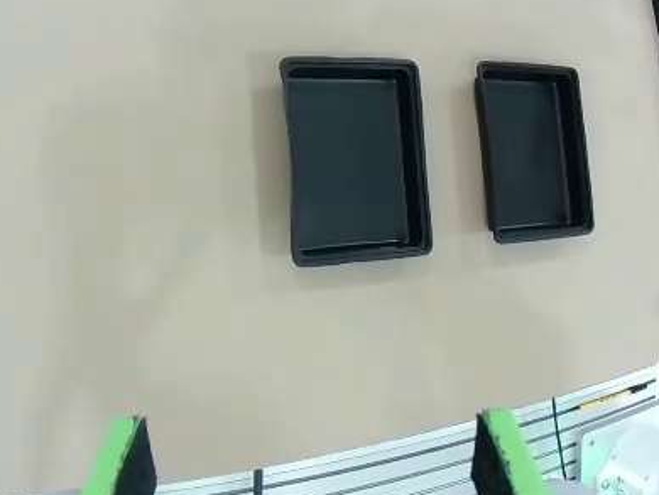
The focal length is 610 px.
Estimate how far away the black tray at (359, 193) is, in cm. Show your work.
Actual size ≈ 12.7 cm
Edges: (291, 162), (423, 154)
Size in the image = √((423 - 291)² + (162 - 154)²) = 132 px
Depth = focal length × actual size / size in the image = 610 × 12.7 / 132 = 58.7 cm
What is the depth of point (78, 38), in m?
0.507
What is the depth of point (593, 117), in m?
0.676
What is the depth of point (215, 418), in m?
0.550
